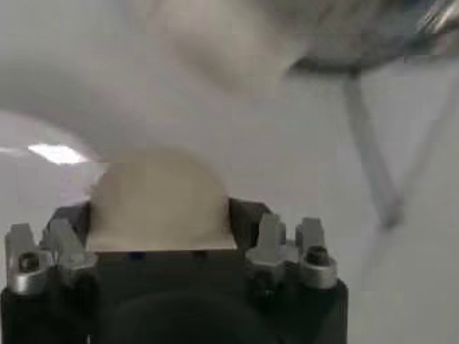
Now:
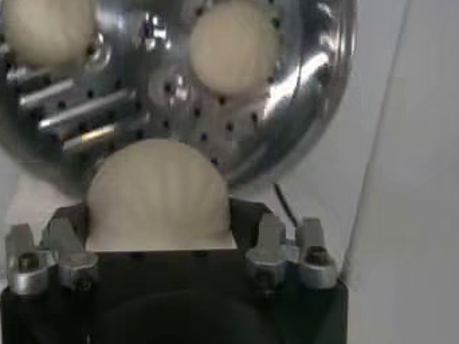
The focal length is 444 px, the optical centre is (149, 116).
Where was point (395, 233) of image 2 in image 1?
[440, 192]
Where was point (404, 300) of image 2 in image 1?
[430, 259]
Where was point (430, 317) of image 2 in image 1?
[447, 281]
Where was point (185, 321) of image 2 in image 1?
on the gripper
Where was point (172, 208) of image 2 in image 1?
moved
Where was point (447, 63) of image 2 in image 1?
out of view
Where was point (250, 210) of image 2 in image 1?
on the gripper
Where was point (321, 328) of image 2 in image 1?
on the gripper
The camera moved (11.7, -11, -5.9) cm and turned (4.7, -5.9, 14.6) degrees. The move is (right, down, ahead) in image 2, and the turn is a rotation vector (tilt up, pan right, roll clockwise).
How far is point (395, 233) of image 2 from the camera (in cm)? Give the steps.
In image 1: (440, 192)
Lens distortion: small
With the camera's turn undone = (440, 192) rotated by (-4.7, 5.9, -14.6) degrees = (530, 148)
Parallax in x = 530 - 395 = 135 px
Pixels from centre = 530 - 149 = 381 px
Depth = (focal length × move right - pixels from centre × move ahead) / parallax = (444 × 11.7 - 381 × (-5.9)) / 135 = (5194.8 - (-2247.9)) / 135 = 7442.7 / 135 = 55.1 cm
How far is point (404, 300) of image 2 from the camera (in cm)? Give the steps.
In image 1: (430, 259)
Lens distortion: small
With the camera's turn undone = (430, 259) rotated by (-4.7, 5.9, -14.6) degrees = (543, 223)
Parallax in x = 543 - 404 = 139 px
Pixels from centre = 543 - 149 = 394 px
Depth = (focal length × move right - pixels from centre × move ahead) / parallax = (444 × 11.7 - 394 × (-5.9)) / 139 = (5194.8 - (-2324.6)) / 139 = 7519.4 / 139 = 54.1 cm
